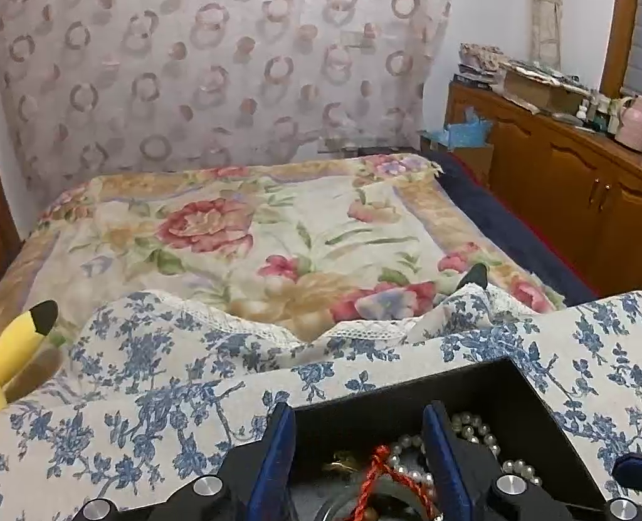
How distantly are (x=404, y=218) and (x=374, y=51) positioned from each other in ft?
4.068

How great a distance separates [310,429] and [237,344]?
1.497ft

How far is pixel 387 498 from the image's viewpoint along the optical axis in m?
0.164

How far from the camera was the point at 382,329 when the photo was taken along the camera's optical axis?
2.028 feet

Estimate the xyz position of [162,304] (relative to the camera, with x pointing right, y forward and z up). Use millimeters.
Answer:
(-289, 658, -72)

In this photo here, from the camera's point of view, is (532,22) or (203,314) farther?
(532,22)

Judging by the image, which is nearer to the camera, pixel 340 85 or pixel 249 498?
pixel 249 498

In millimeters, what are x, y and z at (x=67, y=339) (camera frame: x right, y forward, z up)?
(-468, 584, -123)

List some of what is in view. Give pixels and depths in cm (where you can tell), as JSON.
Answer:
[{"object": "grey-green bangle", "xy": [328, 516]}, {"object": "black open jewelry box", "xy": [394, 397], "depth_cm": 17.0}, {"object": "red cord", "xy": [372, 476]}, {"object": "floral blanket", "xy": [262, 228], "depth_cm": 96.5}, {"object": "wooden cabinet", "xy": [600, 191], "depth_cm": 116.1}, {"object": "pearl necklace", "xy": [472, 432]}]

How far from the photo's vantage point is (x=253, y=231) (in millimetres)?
950

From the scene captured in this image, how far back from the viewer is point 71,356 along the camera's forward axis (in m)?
0.500

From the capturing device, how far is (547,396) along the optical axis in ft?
0.726

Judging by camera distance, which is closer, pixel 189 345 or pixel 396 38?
pixel 189 345

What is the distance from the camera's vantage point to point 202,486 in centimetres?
7.2

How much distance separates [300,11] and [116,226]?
1356 mm

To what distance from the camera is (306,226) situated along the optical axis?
976 mm

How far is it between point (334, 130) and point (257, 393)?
6.350 feet

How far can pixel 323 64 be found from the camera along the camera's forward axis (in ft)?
5.841
